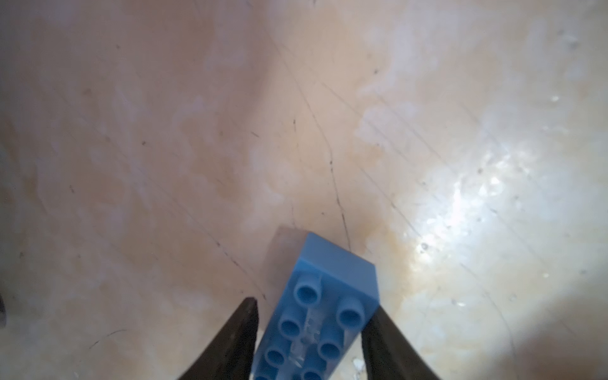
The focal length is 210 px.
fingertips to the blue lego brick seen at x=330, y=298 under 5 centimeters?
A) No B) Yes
B) Yes
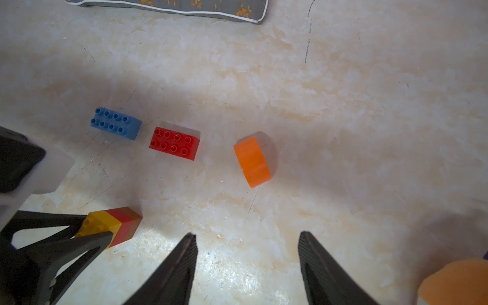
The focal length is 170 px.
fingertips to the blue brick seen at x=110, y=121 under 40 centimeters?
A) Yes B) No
A) Yes
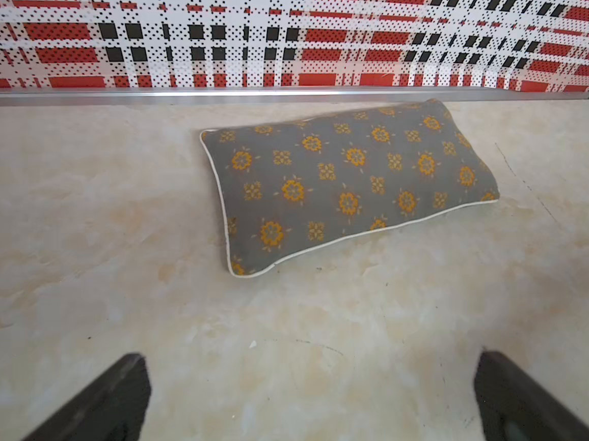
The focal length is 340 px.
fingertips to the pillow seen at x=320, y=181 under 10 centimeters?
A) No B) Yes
A) No
